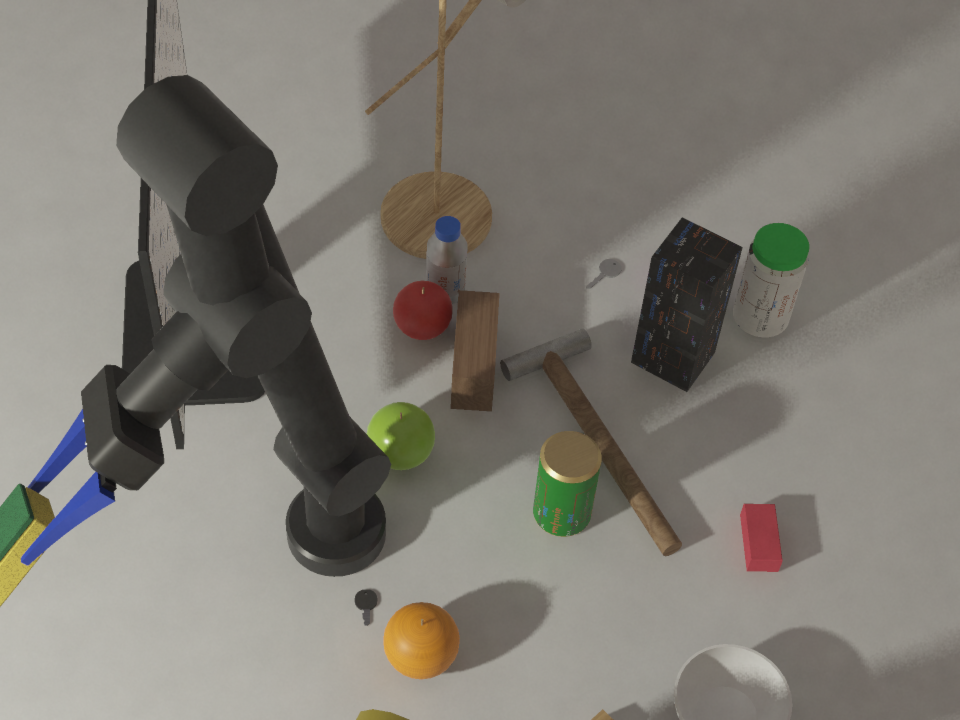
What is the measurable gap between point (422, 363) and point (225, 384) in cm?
23.4

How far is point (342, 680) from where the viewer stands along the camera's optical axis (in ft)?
5.698

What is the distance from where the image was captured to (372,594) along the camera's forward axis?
179.4 centimetres

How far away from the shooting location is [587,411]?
75.58 inches

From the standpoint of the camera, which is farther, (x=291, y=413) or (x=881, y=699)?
(x=881, y=699)

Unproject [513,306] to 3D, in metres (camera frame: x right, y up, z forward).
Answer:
(0.041, 0.066, 2.038)

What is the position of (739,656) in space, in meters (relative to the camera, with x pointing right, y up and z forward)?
(0.271, -0.310, 1.733)

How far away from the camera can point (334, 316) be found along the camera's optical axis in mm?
2018

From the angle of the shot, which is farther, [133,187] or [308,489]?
[133,187]

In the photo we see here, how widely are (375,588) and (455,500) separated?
5.61 inches

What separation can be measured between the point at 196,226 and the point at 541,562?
740 mm

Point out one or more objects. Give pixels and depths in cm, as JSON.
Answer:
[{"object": "box", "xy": [685, 303], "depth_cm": 185.6}, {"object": "key", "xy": [606, 271], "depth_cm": 207.3}]

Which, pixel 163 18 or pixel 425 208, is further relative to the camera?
pixel 425 208

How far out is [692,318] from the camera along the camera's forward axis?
73.53 inches

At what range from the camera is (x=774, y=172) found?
218.8cm

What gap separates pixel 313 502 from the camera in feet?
5.696

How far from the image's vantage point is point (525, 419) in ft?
6.366

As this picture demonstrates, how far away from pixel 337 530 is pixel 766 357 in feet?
1.915
